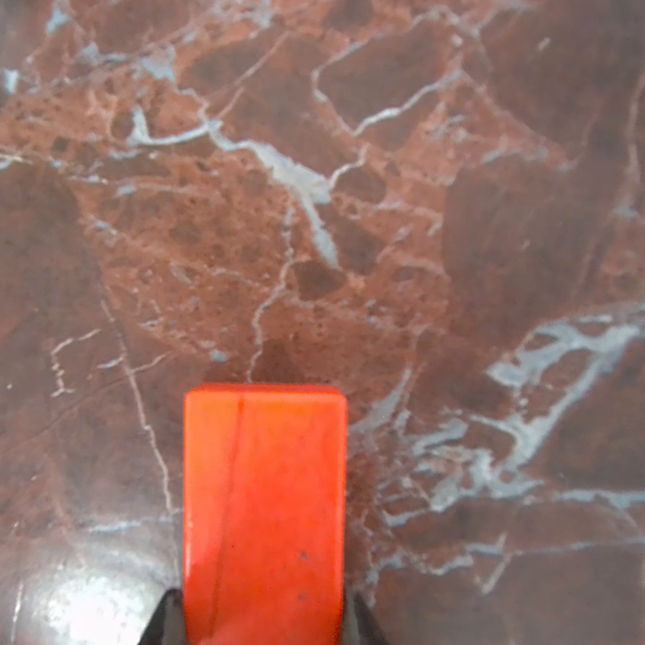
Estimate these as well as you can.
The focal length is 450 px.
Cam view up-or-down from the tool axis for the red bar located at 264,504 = up
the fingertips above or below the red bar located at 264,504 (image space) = below
